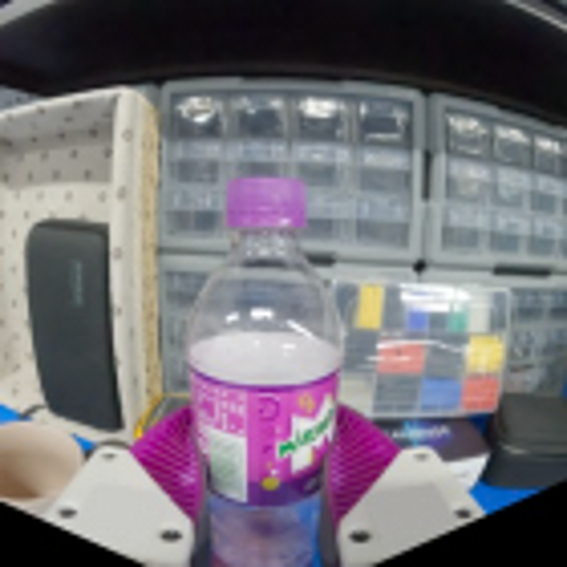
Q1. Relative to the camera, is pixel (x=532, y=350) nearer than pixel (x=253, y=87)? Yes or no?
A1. No

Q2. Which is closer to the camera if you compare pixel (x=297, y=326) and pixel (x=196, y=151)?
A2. It's pixel (x=297, y=326).

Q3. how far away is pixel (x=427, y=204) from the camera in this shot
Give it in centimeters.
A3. Somewhere near 33.4 cm.

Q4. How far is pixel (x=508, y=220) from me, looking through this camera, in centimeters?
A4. It's 33.4 cm away.

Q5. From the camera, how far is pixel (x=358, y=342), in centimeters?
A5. Around 32.0 cm.

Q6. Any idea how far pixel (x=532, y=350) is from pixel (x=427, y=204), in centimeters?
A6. Roughly 24.7 cm.

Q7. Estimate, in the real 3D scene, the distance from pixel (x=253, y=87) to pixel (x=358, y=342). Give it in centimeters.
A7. Looks like 26.9 cm.

